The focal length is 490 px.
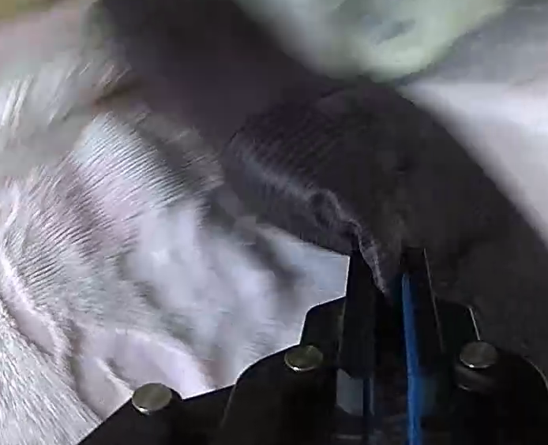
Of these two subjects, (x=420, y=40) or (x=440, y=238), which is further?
(x=420, y=40)

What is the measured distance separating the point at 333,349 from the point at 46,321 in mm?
82

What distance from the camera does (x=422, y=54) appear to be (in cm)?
22.1

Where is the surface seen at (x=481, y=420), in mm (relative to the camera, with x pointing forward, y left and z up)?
(69, -31, -34)

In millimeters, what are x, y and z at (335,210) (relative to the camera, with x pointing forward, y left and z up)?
(130, -17, 3)

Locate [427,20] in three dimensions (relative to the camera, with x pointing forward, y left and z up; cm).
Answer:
(21.3, -7.4, 9.9)

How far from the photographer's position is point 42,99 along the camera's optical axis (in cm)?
14.8

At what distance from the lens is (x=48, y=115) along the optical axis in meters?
0.149

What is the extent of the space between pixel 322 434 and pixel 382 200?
76mm

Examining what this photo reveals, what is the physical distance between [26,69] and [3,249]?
6.4 cm

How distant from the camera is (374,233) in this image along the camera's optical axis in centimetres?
12.8

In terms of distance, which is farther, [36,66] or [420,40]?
[420,40]

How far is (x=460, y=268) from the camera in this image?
13.3 cm

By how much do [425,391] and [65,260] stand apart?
4.09 inches

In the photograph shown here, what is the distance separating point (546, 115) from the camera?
0.994 feet

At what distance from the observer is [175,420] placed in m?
0.072

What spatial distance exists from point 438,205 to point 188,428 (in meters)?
0.099

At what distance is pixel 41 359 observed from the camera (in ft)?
0.389

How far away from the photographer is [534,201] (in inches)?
9.79
